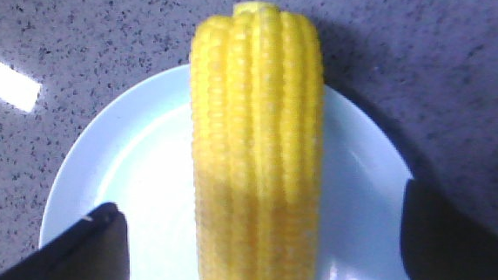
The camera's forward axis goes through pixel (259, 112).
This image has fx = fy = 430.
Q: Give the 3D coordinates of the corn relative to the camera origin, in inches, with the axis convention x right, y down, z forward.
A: (0.0, -0.4, 5.8)
